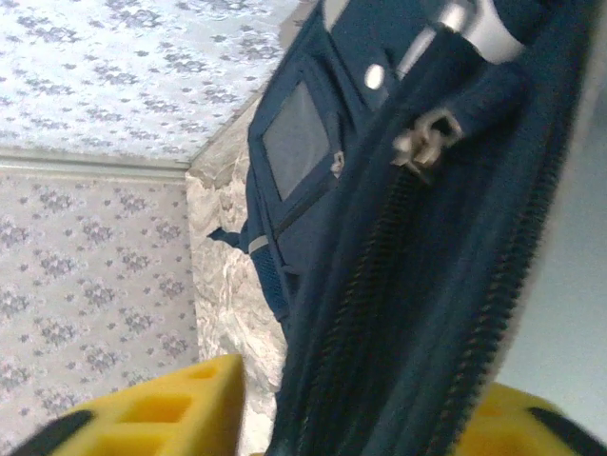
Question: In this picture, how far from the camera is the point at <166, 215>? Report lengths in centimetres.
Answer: 76.5 centimetres

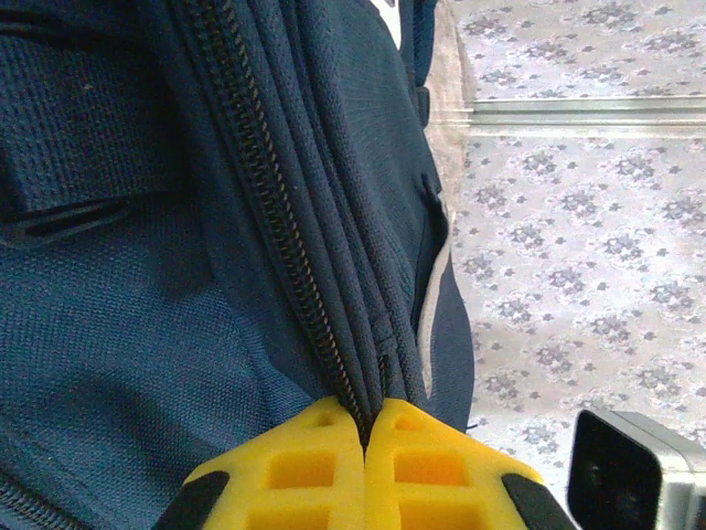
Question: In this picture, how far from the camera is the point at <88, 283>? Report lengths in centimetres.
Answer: 8.8 centimetres

